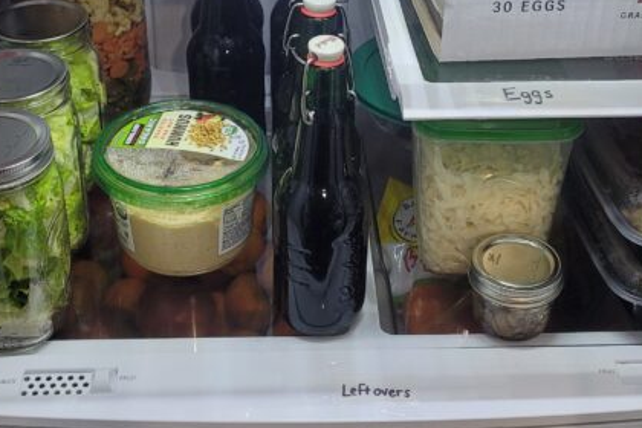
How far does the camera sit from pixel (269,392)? Somewhere near 119.6 centimeters.
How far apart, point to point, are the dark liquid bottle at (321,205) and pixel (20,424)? Close to 26.3 centimeters.
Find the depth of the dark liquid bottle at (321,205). Roughly 119.1 centimeters.
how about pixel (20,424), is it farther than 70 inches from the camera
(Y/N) N
